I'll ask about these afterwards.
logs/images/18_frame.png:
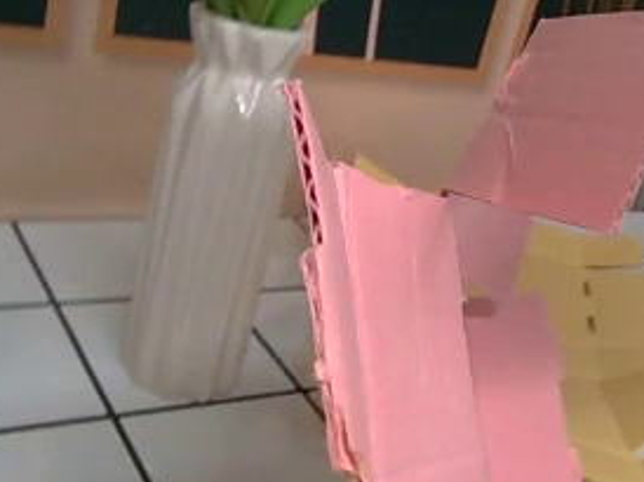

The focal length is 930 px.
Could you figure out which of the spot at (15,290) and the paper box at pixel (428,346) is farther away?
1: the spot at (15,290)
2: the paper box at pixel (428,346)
1

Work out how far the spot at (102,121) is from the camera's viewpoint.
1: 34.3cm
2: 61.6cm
2

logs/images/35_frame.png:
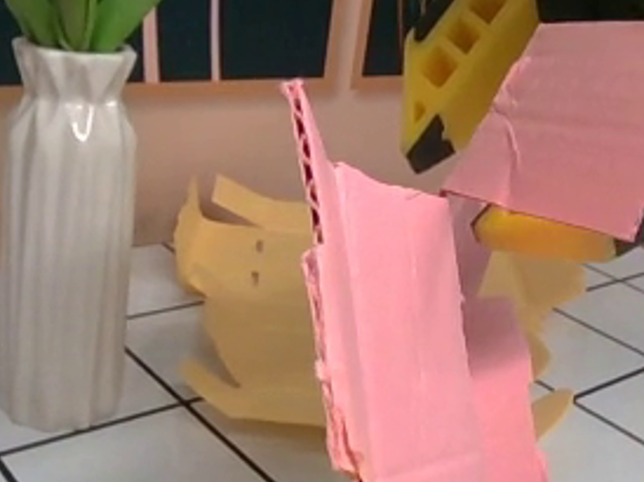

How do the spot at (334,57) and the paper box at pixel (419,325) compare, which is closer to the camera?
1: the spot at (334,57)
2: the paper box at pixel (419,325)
2

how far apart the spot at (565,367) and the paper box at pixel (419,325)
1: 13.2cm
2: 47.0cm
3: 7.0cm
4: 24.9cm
2

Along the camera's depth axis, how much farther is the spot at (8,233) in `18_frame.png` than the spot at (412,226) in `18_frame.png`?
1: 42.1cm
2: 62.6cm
1

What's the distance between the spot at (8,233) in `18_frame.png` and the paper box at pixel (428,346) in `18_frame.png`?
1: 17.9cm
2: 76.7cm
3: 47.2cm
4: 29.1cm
3

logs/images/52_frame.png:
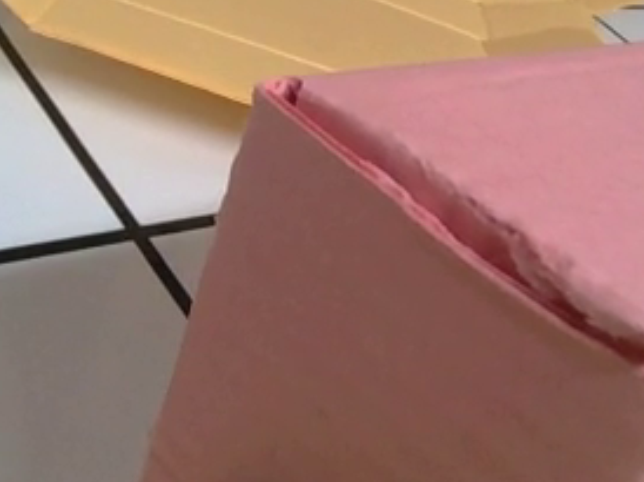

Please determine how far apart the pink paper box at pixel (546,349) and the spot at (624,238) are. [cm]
1.1cm.

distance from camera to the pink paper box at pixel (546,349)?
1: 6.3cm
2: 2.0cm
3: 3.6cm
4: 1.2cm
1

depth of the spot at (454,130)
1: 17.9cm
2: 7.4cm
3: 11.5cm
2

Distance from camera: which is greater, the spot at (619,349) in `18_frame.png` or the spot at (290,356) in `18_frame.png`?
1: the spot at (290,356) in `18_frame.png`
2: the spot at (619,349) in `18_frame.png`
2

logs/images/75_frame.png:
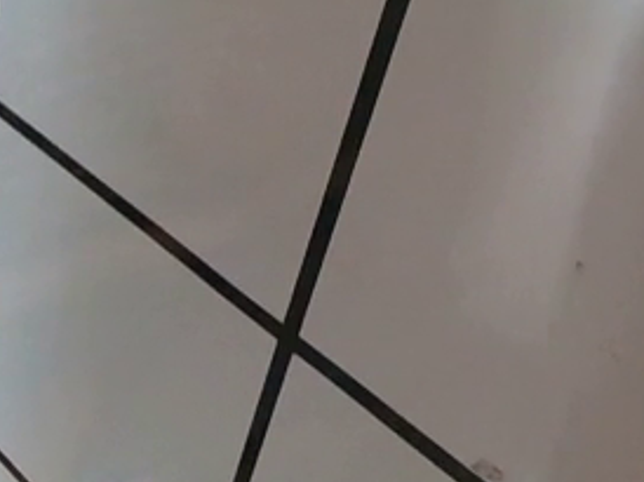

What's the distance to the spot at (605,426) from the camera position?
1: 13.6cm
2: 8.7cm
1

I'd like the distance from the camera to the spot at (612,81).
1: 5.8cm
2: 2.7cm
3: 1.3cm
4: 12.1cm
4

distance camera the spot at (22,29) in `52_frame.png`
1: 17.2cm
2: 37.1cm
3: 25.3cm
3

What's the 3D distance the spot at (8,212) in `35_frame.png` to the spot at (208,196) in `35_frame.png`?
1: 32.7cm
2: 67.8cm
1

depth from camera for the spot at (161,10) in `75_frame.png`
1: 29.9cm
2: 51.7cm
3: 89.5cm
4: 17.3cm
4

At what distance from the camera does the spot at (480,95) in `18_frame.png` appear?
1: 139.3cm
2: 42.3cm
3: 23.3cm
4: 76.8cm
4

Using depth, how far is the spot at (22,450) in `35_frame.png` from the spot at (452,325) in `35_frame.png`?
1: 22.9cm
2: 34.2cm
2

